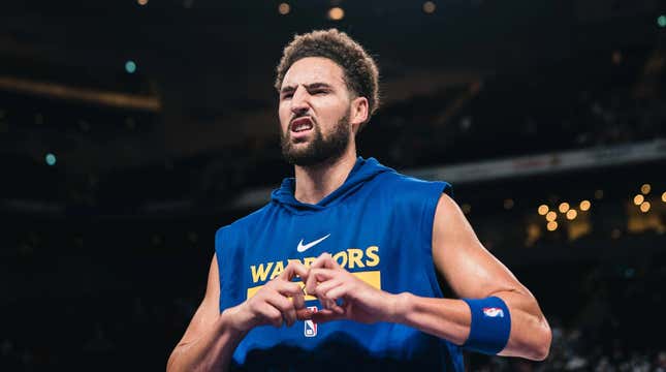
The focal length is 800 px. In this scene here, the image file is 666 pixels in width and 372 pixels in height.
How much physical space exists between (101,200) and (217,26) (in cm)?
470

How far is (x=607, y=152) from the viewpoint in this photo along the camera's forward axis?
534 inches

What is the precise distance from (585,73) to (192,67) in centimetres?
870

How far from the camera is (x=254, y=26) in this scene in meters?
18.1

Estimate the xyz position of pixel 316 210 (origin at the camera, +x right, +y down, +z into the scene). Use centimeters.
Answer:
(-5, 7, 226)

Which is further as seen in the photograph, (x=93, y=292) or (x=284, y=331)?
(x=93, y=292)

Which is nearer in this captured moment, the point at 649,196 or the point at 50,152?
the point at 649,196

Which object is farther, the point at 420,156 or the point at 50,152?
the point at 50,152

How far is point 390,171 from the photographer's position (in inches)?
91.4

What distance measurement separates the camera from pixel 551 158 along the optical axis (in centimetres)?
1388

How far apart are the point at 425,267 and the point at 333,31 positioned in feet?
2.68

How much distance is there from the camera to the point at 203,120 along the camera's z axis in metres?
19.0

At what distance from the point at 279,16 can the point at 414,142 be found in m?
4.72

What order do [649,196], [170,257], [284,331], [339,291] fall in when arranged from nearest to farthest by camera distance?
[339,291], [284,331], [649,196], [170,257]

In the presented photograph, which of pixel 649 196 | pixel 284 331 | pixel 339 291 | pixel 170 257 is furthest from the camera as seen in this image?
pixel 170 257

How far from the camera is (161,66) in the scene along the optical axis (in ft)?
60.4

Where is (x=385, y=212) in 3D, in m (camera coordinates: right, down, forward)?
(0.14, 0.07, 2.15)

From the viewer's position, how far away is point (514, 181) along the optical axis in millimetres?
14570

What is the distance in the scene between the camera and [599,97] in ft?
48.5

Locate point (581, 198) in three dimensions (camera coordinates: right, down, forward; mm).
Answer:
(4569, 237, 14758)

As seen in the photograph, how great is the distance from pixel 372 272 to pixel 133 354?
13.4m

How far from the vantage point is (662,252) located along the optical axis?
44.1 feet

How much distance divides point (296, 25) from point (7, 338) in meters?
8.78
